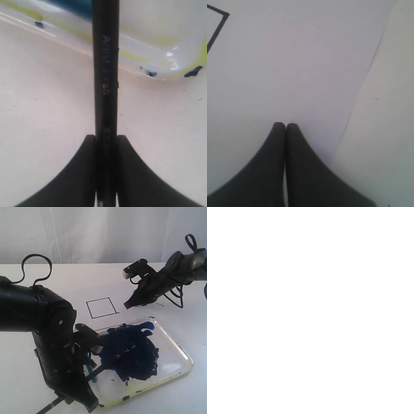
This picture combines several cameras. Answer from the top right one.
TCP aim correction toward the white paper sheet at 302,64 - 0.010 meters to the right; 0.041 meters up.
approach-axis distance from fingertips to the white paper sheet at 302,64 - 0.039 meters.
